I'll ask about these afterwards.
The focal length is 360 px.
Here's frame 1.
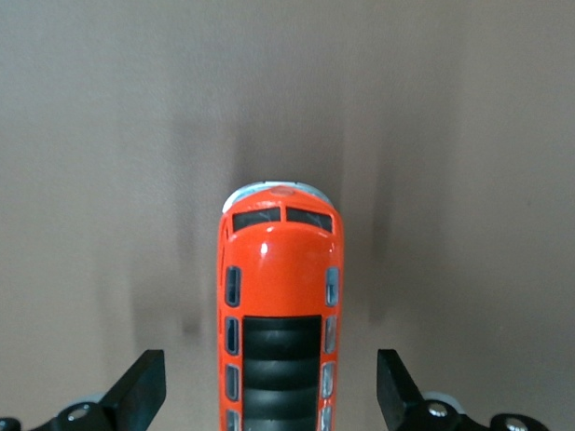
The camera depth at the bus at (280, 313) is 0.124 metres.
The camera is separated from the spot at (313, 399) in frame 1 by 0.130 metres.
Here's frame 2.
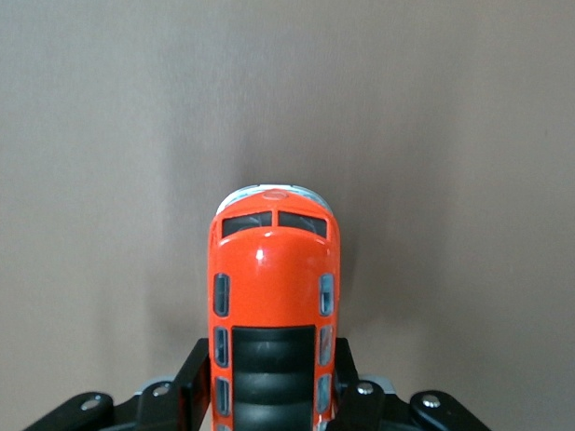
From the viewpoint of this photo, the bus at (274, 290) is 0.117 metres away.
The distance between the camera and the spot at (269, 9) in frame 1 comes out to 0.155 metres.
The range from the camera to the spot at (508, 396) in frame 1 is 0.195 metres.
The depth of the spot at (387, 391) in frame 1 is 0.131 metres.
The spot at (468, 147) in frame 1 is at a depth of 0.172 metres.
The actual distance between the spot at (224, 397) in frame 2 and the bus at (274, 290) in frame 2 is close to 0.042 metres.
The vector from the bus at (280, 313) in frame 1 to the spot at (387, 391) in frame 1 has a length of 0.050 metres.
